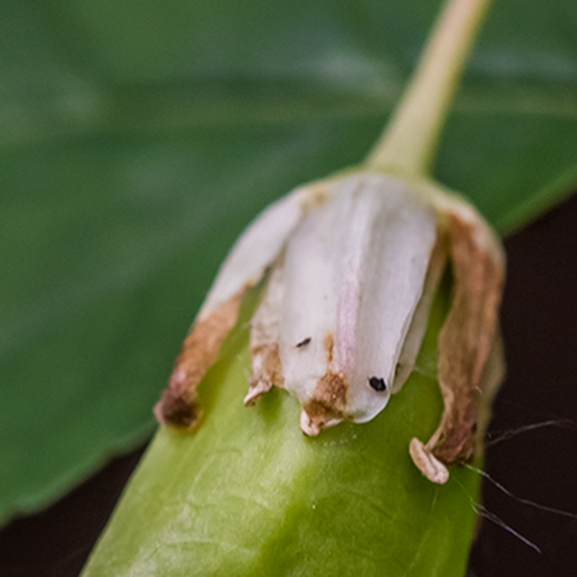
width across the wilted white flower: 10 mm
